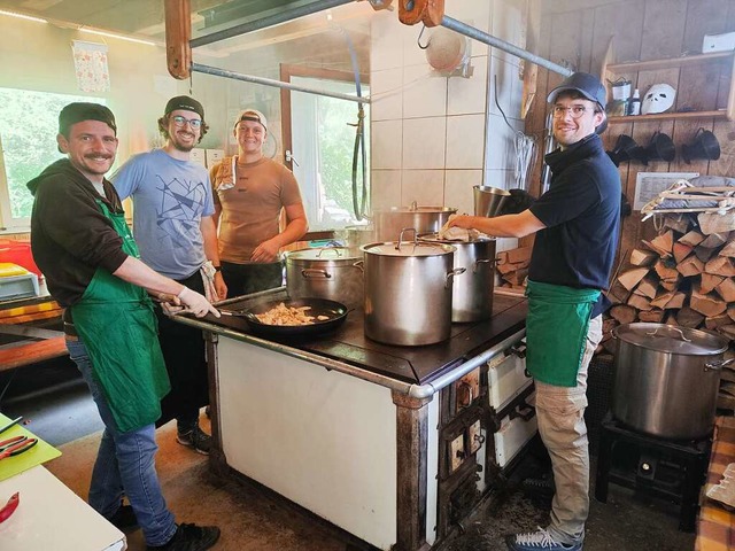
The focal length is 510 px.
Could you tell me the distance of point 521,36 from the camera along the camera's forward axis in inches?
120

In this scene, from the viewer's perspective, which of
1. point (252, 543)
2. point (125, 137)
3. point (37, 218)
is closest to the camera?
point (37, 218)

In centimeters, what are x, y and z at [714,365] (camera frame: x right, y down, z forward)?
(143, 37, 210)

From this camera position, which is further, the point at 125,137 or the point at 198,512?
the point at 125,137

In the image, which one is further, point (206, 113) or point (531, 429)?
point (206, 113)

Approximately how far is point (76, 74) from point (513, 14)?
152 inches

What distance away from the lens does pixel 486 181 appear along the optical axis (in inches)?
116

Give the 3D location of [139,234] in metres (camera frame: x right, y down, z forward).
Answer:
(-1.06, -0.19, 2.37)

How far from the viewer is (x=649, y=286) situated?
8.95 feet

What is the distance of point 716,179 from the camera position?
2604 mm

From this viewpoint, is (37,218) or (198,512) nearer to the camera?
(37,218)

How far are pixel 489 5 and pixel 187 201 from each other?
193 cm

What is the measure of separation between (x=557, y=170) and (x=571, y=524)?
1369mm

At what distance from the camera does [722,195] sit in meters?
2.46

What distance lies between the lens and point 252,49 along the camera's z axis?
523 centimetres

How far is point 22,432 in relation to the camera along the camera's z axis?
1274 millimetres

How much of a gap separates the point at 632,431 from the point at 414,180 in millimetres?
1849

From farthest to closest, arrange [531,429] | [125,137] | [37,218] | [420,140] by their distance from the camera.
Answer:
1. [125,137]
2. [420,140]
3. [531,429]
4. [37,218]

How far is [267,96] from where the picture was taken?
5.41 metres

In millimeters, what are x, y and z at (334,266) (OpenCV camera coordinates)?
(-142, -37, 2209)

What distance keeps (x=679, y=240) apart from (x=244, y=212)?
234 cm

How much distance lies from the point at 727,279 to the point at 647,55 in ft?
4.38

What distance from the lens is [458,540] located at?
2.04 metres
